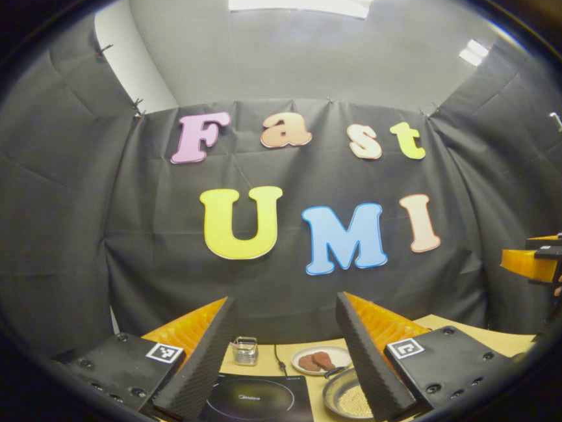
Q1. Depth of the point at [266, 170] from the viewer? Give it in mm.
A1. 926 mm

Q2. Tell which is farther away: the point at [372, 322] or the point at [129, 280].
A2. The point at [129, 280]

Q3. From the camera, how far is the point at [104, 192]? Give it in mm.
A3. 739 mm

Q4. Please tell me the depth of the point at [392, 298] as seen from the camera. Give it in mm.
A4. 737 mm

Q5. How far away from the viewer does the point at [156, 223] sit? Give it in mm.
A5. 798 mm

